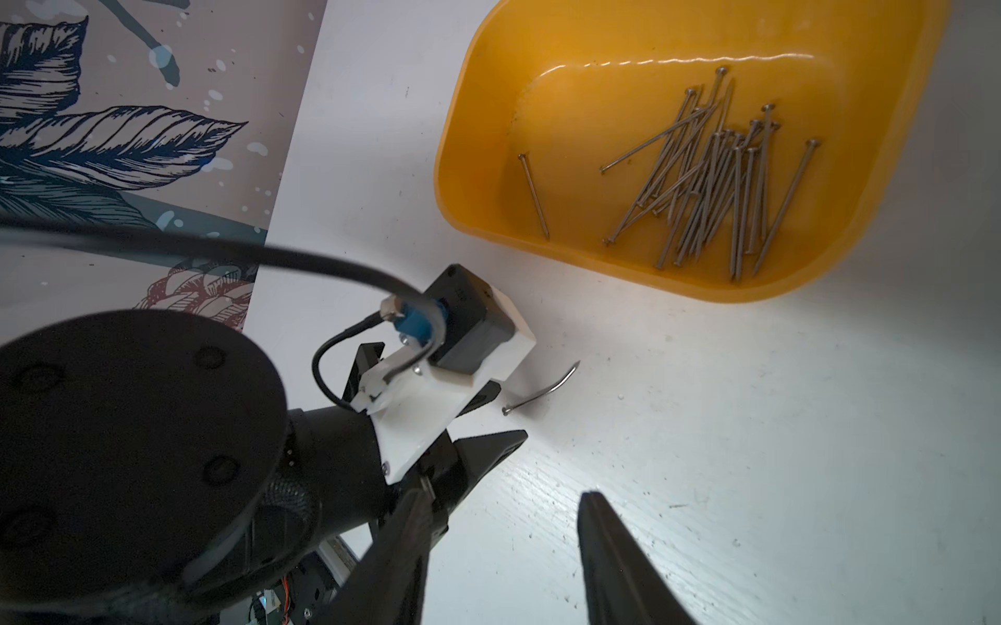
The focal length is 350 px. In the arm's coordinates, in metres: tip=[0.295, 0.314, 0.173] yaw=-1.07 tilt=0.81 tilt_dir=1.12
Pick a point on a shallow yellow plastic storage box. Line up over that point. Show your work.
Shallow yellow plastic storage box: at (578, 72)
Spot straight below the gripper: (630, 429)
Gap right in the image ~ -0.023 m
Gap up in the image ~ 0.251 m
Image right, in the arm's axes = (cos(yaw), sin(yaw)) = (cos(-1.07), sin(-1.07)) = (0.480, -0.877)
Image up, in the arm's axes = (-sin(yaw), cos(yaw)) = (0.877, 0.480)
Move = gap right * image right + gap up * image up = -0.023 * (0.480, -0.877) + 0.251 * (0.877, 0.480) = (0.209, 0.141) m
Goal = tip + move = (0.295, 0.314) + (0.209, 0.141) = (0.504, 0.455) m
Length of the move = sqrt(0.209**2 + 0.141**2) = 0.252 m
Already lined up (within 0.02 m)? 0.252 >= 0.02, so no
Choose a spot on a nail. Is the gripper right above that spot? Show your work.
Nail: at (811, 144)
Spot straight below the gripper: (630, 429)
Gap right in the image ~ 0.107 m
Gap up in the image ~ 0.152 m
Image right, in the arm's axes = (cos(yaw), sin(yaw)) = (cos(-1.07), sin(-1.07)) = (0.480, -0.877)
Image up, in the arm's axes = (-sin(yaw), cos(yaw)) = (0.877, 0.480)
Move = gap right * image right + gap up * image up = 0.107 * (0.480, -0.877) + 0.152 * (0.877, 0.480) = (0.185, -0.021) m
Goal = tip + move = (0.295, 0.314) + (0.185, -0.021) = (0.480, 0.293) m
Length of the move = sqrt(0.185**2 + (-0.021)**2) = 0.186 m
Lined up (within 0.02 m)? 0.186 >= 0.02, so no
